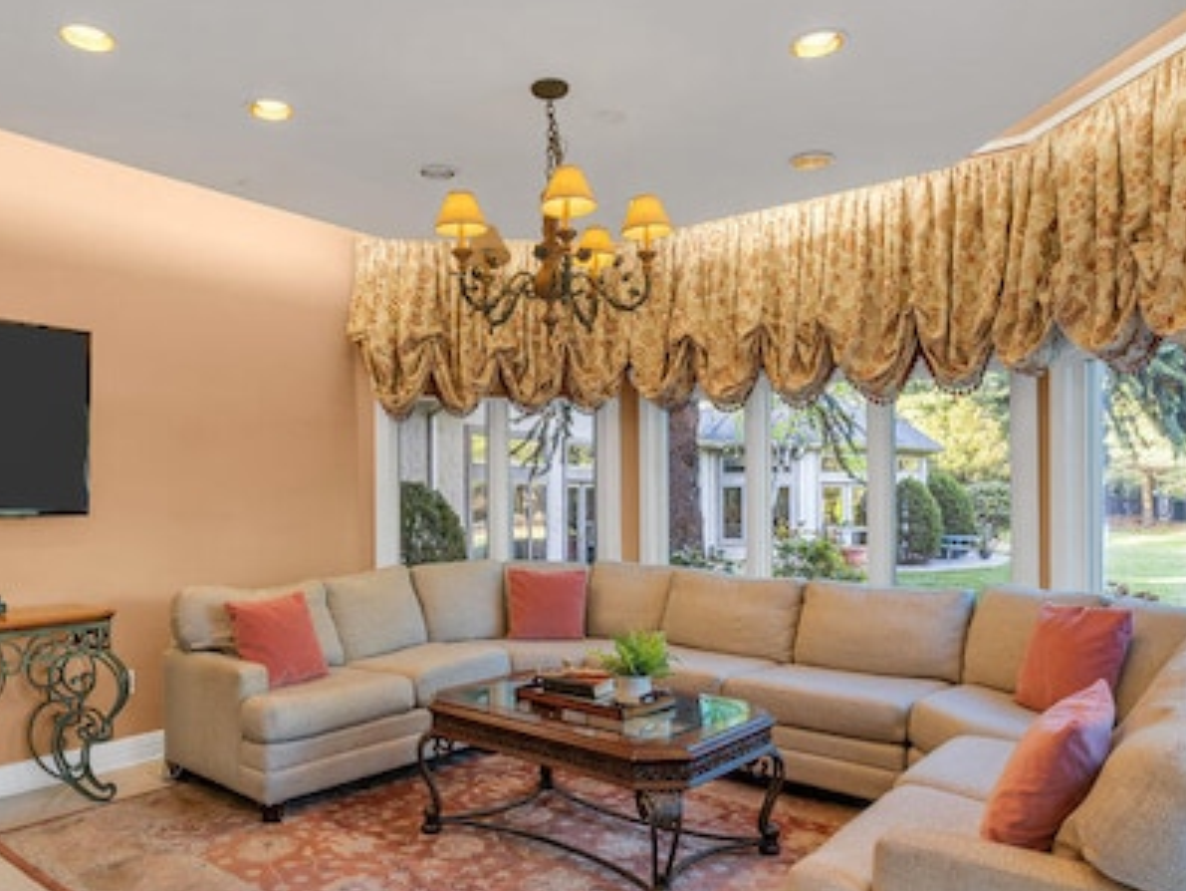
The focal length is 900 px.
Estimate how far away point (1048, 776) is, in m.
1.95
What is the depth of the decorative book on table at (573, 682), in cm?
344.2
